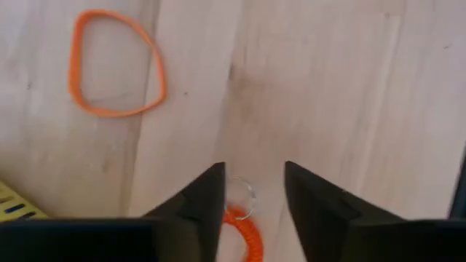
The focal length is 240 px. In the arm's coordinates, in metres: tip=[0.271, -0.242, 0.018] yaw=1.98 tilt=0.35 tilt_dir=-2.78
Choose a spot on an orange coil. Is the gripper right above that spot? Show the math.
Orange coil: at (242, 223)
Where the gripper would land: (251, 165)
Offset right in the picture: about -0.006 m
Offset up in the picture: about -0.037 m
Picture right, in the arm's axes = (cos(yaw), sin(yaw)) = (cos(1.98), sin(1.98)) = (-0.398, 0.917)
Picture up, in the arm's axes = (-sin(yaw), cos(yaw)) = (-0.917, -0.398)
Move = offset right * picture right + offset up * picture up = -0.006 * (-0.398, 0.917) + (-0.037) * (-0.917, -0.398) = (0.036, 0.009) m
New position = tip + move = (0.271, -0.242) + (0.036, 0.009) = (0.307, -0.233) m
Length of the move = sqrt(0.036^2 + 0.009^2) = 0.037 m
Lined up (within 0.02 m)? 0.037 >= 0.02, so no
